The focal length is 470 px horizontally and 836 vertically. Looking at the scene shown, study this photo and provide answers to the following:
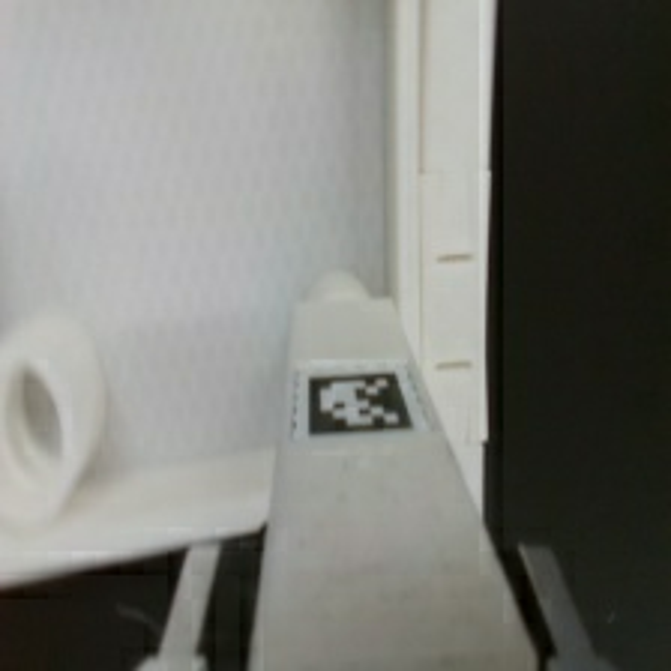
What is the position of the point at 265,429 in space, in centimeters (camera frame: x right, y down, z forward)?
(-2.9, 2.2, 18.2)

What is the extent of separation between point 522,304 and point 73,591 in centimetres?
18.6

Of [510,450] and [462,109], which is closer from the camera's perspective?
[462,109]

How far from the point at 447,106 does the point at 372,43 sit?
0.117 ft

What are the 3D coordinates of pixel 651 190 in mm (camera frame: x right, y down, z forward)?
(119, -30, 181)

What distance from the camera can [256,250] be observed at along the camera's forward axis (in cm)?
17.4

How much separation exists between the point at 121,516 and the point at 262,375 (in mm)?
55

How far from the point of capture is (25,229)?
168mm

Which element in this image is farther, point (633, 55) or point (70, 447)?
point (633, 55)

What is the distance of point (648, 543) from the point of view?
19.9cm

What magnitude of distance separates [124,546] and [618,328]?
0.19 m

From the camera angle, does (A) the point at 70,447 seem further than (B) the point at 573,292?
No

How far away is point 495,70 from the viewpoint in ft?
0.56

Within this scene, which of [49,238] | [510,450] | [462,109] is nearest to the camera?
[462,109]

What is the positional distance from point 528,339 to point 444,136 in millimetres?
67

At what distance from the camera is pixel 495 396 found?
187mm

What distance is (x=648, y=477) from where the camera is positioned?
7.71 inches

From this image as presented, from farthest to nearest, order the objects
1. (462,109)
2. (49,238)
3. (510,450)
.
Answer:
(510,450), (49,238), (462,109)

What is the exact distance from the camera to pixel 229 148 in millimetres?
169

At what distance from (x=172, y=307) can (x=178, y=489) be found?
0.04 meters

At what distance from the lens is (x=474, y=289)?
0.15m

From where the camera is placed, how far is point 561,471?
7.59 inches

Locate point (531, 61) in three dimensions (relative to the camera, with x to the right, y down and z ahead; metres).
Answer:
(0.070, -0.055, 0.173)
